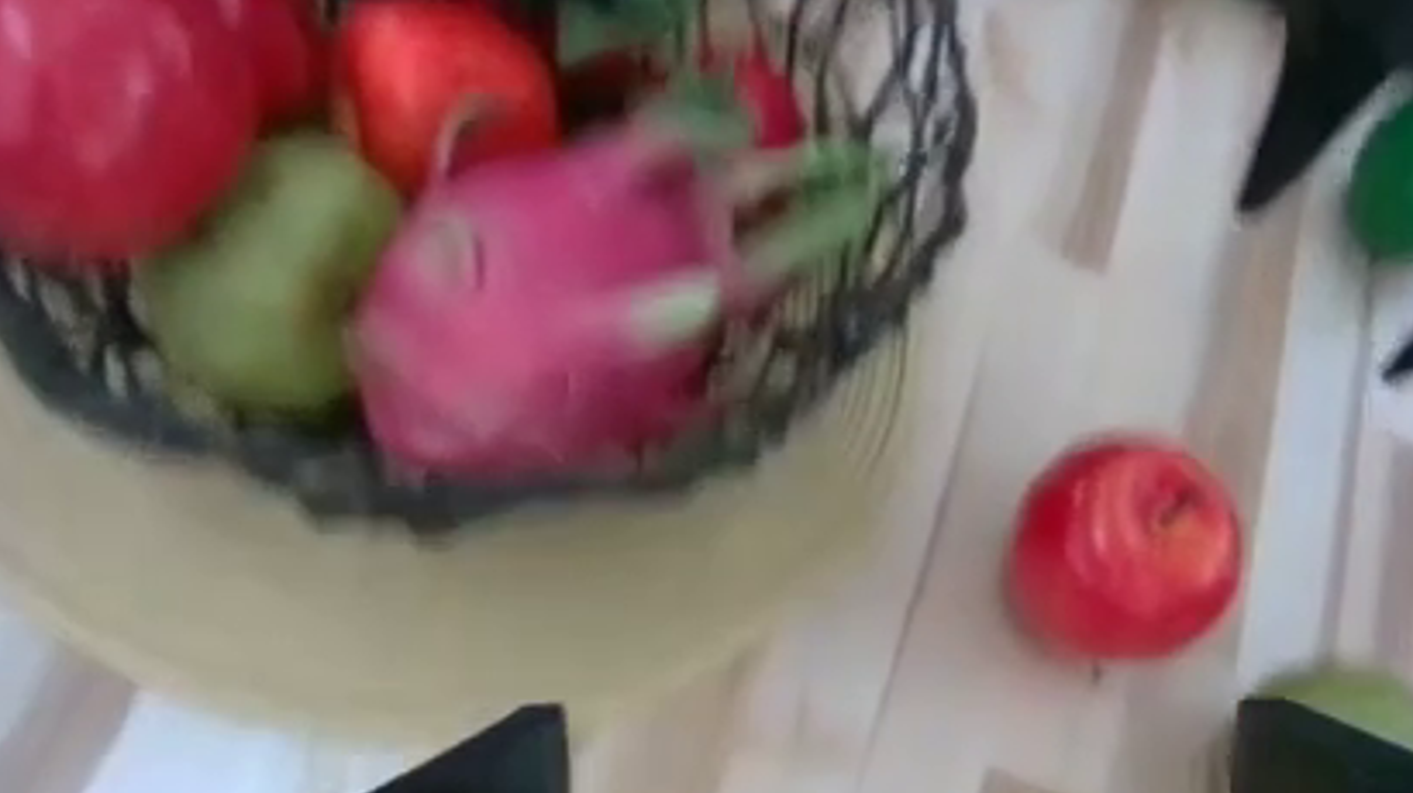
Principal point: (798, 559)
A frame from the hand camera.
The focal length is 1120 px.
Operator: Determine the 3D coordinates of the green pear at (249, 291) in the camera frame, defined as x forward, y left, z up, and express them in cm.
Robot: [30.4, 15.1, 7.3]
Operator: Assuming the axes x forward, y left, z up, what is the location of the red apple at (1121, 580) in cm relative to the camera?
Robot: [36.6, -10.5, -0.7]
